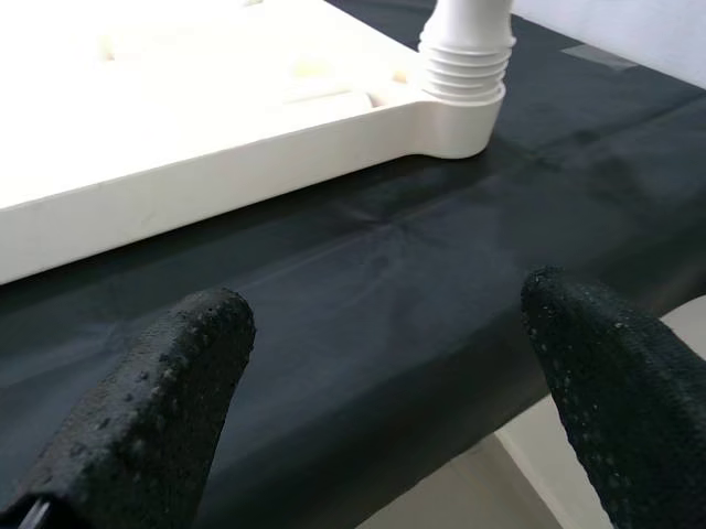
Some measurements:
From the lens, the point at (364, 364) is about 18.5 cm away.
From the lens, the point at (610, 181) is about 28.4 cm away.
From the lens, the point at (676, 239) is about 25.0 cm away.
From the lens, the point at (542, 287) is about 9.1 cm away.
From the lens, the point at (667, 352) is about 6.6 cm away.
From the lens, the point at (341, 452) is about 16.8 cm away.
